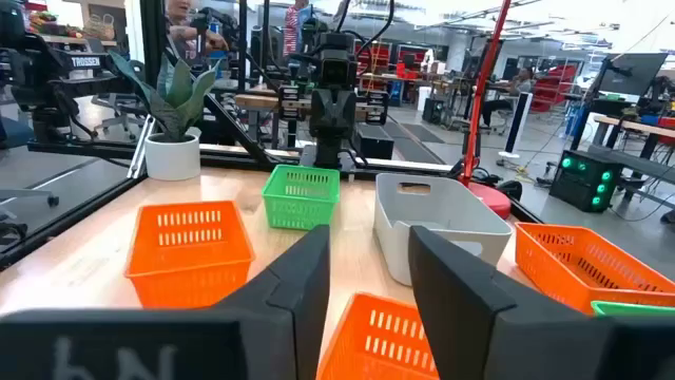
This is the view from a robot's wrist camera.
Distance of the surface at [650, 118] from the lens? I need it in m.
Seen from the camera, the surface at [650, 118] lies at a depth of 2.27 metres.
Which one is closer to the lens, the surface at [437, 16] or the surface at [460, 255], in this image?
Checking the surface at [437, 16] against the surface at [460, 255], the one with less depth is the surface at [460, 255].
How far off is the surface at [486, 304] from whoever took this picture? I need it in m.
The z-distance from the camera to the surface at [486, 304] is 0.06 metres.
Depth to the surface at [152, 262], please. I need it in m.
The camera is separated from the surface at [152, 262] by 0.38 metres.
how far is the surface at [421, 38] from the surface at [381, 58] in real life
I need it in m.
As the crow flies, the surface at [381, 58] to the surface at [421, 38] is 0.52 metres.
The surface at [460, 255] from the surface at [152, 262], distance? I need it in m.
A straight line from the surface at [460, 255] to the surface at [152, 262] would be 0.39 metres long.
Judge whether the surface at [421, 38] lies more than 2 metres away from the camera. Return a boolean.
True
